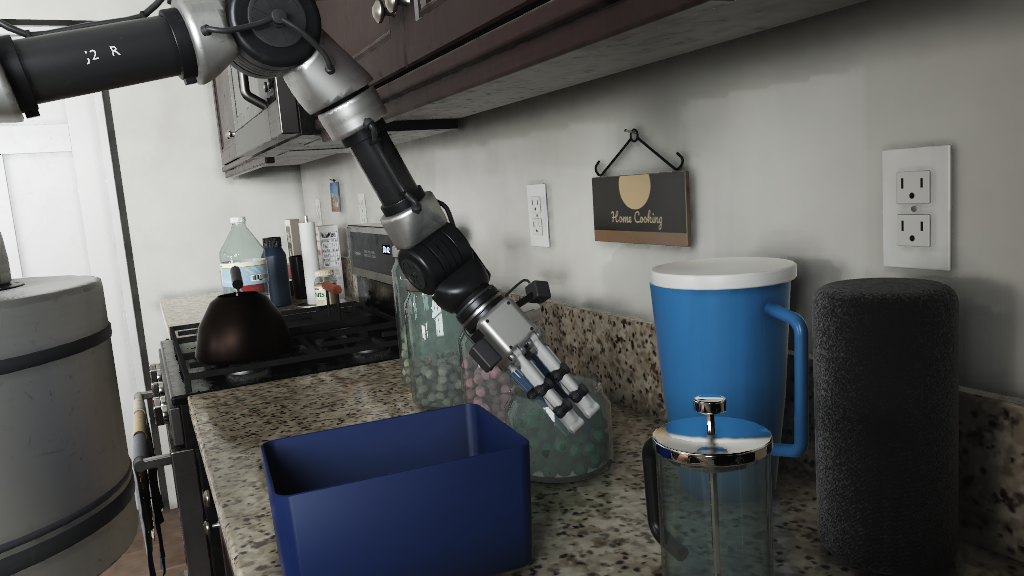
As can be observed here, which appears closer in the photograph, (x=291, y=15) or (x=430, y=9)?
(x=291, y=15)

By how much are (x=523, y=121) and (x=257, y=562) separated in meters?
0.95

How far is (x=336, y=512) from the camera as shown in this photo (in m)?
0.67

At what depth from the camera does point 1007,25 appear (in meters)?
0.66

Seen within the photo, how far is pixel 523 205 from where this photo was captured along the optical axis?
4.978 feet

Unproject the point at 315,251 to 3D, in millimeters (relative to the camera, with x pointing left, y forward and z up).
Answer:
(672, 2615, 125)

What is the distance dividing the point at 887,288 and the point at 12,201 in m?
3.32

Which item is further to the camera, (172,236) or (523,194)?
(172,236)

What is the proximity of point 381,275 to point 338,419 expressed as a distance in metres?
0.88

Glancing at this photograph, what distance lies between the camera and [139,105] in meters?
3.13

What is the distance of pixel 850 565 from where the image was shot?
0.70 meters

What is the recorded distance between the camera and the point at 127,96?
3.11 metres

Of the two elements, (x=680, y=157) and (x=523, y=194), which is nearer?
(x=680, y=157)

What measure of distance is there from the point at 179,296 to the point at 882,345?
3.14 metres

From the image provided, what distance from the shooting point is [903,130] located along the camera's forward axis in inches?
29.84

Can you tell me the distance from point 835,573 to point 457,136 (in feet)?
4.29

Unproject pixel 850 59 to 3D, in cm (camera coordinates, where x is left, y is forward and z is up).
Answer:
(-35.5, 80.2, 24.0)

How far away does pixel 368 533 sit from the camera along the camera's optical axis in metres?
0.68

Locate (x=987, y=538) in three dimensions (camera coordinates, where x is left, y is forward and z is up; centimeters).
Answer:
(-44.2, 71.1, -23.3)

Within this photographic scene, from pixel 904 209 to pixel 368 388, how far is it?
101.9 cm

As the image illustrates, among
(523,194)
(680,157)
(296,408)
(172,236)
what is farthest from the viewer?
(172,236)

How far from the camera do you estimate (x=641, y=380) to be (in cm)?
118.7

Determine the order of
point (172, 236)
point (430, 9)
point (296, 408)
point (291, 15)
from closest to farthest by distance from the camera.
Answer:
point (291, 15)
point (430, 9)
point (296, 408)
point (172, 236)
